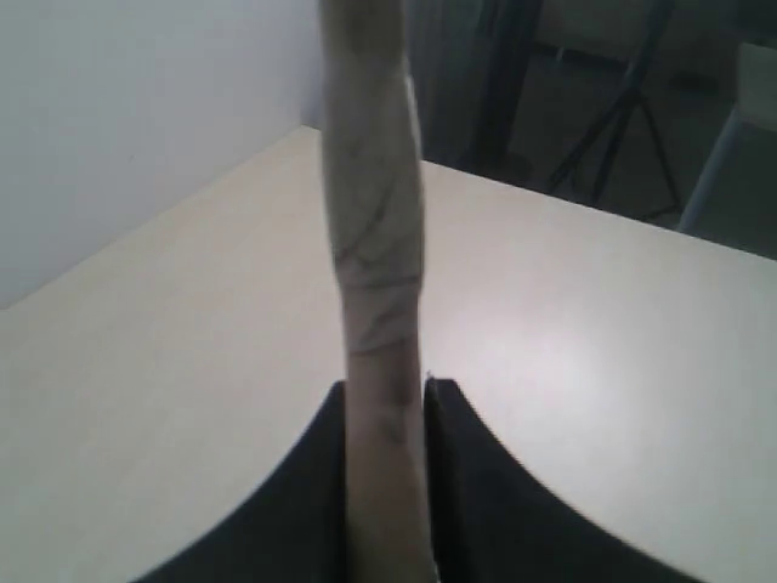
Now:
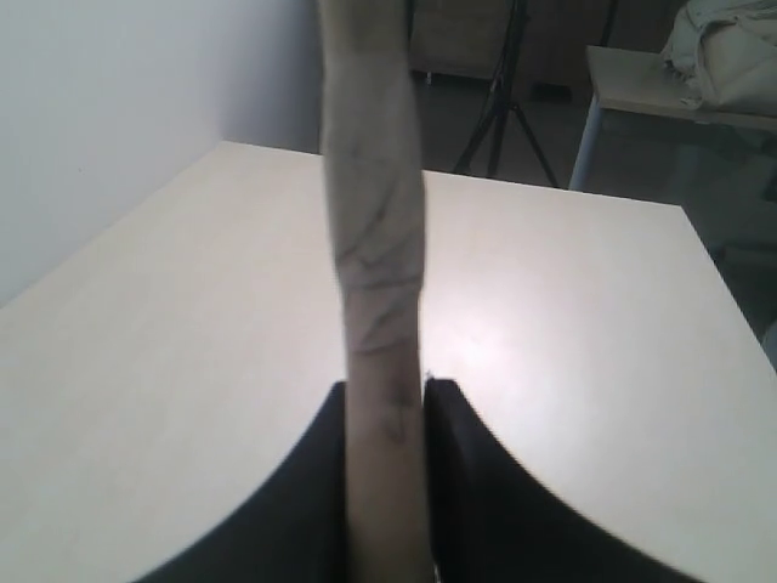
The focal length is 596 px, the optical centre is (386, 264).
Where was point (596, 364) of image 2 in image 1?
[641, 470]
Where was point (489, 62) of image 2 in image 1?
[629, 44]
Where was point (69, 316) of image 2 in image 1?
[89, 310]
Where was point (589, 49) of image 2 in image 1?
[742, 47]
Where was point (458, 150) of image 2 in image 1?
[575, 138]
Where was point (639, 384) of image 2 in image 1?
[688, 507]
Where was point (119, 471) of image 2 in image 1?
[80, 505]
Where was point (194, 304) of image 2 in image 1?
[214, 315]
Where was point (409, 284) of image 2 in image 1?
moved
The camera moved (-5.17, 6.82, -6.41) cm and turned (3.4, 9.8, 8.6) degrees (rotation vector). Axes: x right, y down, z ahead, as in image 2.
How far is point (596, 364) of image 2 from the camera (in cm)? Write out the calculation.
Match in image 1: (641, 470)
Lens distortion: small
Without the rotation = (641, 470) rotated by (-3.4, -9.8, -8.6) degrees = (560, 465)
Parallax in y = 465 - 364 = 101 px
Pixels from centre = 465 - 264 = 201 px
Depth = (focal length * move down - pixels from centre * move ahead) / parallax = (596 * 6.82 - 201 * (-6.41)) / 101 = (4064.72 - (-1288.41)) / 101 = 5353.13 / 101 = 53.0 cm
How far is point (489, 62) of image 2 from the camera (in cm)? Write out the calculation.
Match in image 1: (629, 44)
Lens distortion: small
Without the rotation = (629, 44) rotated by (-3.4, -9.8, -8.6) degrees = (484, 69)
Parallax in y = 69 - 62 = 7 px, too small to triangulate
Estimated depth: about 355.0 cm
